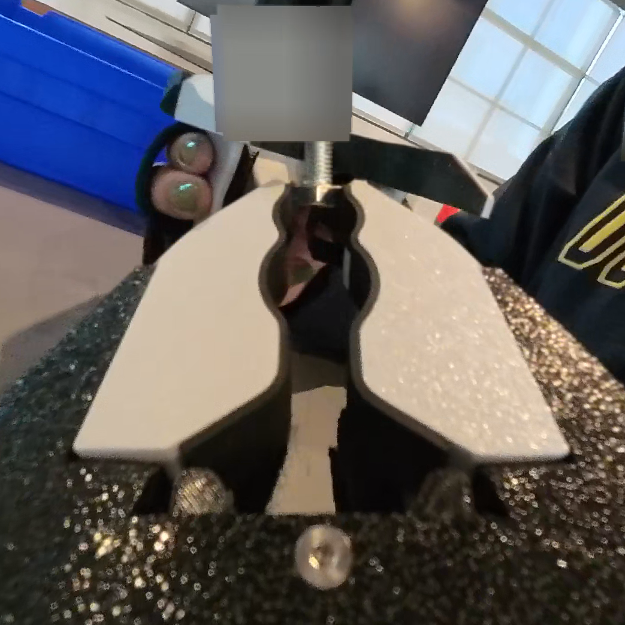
### Please verify whether the lens is less than 0.35m from the point at (162,169).
Yes.

### What's the length of the vector from the blue bin at pixel (4,75) to the silver bolt at pixel (320,165) in m? Use a full sentence.
Measured point to point, the blue bin at pixel (4,75) and the silver bolt at pixel (320,165) are 0.320m apart.

### Estimate the extra distance from the camera to the dark monitor at pixel (402,31) compared with the silver bolt at pixel (320,165). Give it in m. Use a full sentence.
From the camera, the dark monitor at pixel (402,31) is more distant than the silver bolt at pixel (320,165) by 2.535m.

### So how far is the dark monitor at pixel (402,31) from the point at (162,169) in m? Use a full sentence.
The straight-line distance between the dark monitor at pixel (402,31) and the point at (162,169) is 3.075m.

### Which sits in front relative to the camera, the blue bin at pixel (4,75) or the point at (545,451)? Use a full sentence.
Between the blue bin at pixel (4,75) and the point at (545,451), the lens is nearest to the point at (545,451).

### Work out how far the point at (471,304) is from the point at (17,223). Give it in m. Use a full sentence.
The actual distance between the point at (471,304) and the point at (17,223) is close to 0.304m.

